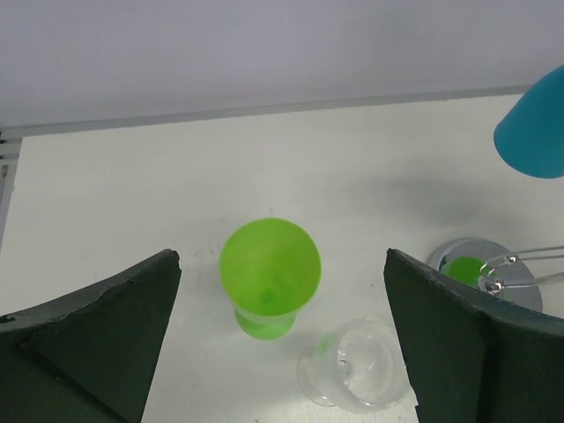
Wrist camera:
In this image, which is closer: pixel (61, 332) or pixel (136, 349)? pixel (61, 332)
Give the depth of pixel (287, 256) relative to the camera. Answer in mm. approximately 326 millimetres
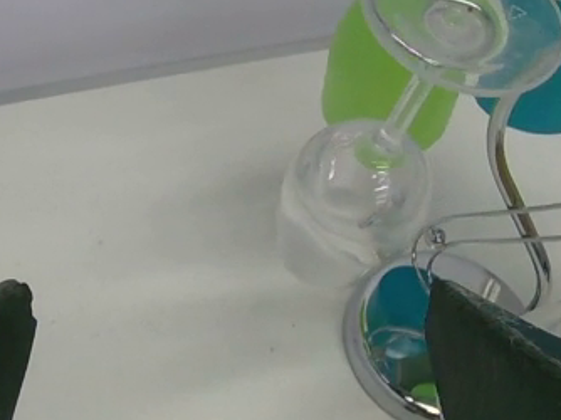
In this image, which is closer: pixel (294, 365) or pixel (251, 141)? pixel (294, 365)
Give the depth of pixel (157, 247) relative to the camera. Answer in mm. approximately 546 millimetres
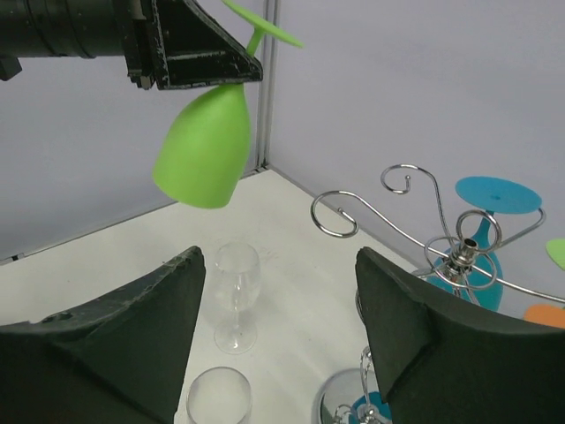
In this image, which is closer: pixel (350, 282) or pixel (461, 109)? pixel (461, 109)
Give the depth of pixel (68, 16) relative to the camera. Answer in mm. approximately 235 millimetres
